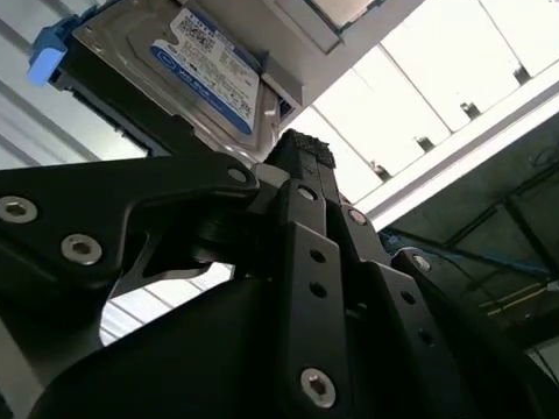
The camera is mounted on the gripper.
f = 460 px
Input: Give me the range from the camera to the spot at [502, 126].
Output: Around 343mm.
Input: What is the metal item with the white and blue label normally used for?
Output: It is a hard drive, normally used for storing computer data.
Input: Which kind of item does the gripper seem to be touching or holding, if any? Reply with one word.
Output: Drive
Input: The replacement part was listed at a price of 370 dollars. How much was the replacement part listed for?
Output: 370 dollars
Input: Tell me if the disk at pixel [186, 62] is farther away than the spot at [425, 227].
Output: No.
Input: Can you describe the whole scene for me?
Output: A black robotic gripper with silver screws reaches toward a hard drive that has a white and blue label. Around it are pale, ribbed or slotted metal surfaces, and the right side is darker with some cables visible.
